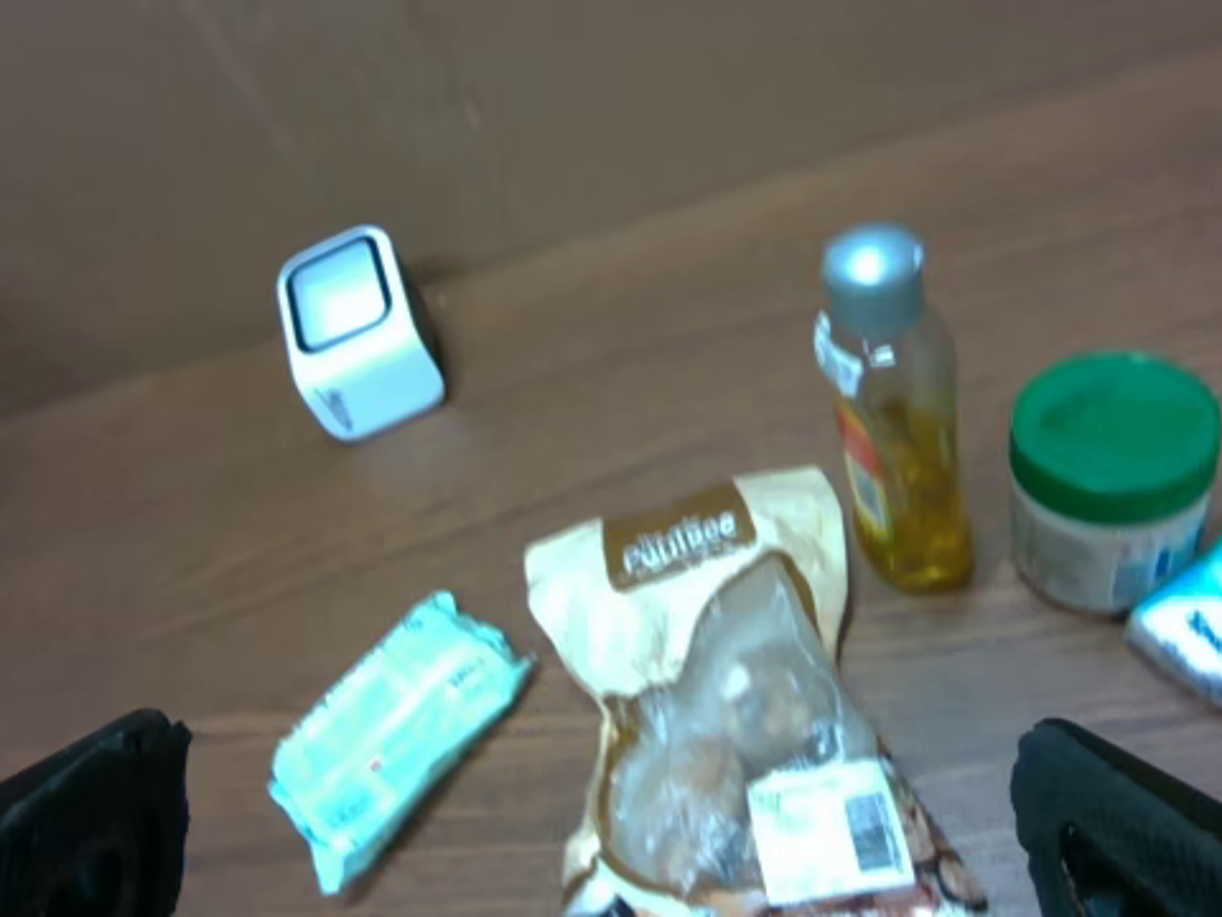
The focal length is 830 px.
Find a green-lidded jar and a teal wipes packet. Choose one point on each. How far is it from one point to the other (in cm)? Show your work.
Green-lidded jar: pixel (1118, 416), depth: about 28.6 cm
Teal wipes packet: pixel (421, 696), depth: about 38.6 cm
Difference in the image plane: about 29.5 cm
Depth difference = 38.6 - 28.6 = 10.0 cm
Distance = sqrt(difference in the image plane^2 + depth difference^2) = sqrt(29.5^2 + 10.0^2) = 31.1 cm
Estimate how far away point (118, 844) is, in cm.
8.2
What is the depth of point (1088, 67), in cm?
55.9
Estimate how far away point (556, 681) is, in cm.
39.5
